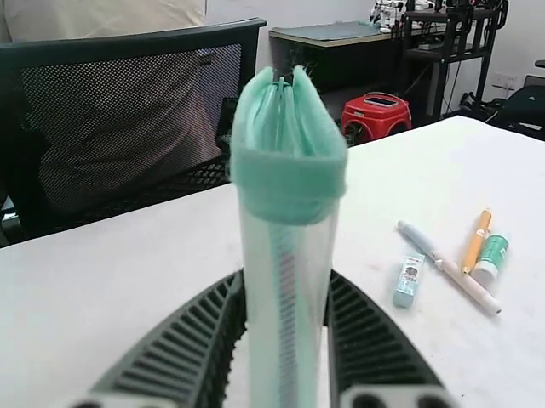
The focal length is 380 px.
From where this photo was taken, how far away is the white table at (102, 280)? approximately 40.7 centimetres
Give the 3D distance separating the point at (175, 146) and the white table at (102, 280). approximately 41.7 centimetres
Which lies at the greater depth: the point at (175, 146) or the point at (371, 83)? the point at (371, 83)
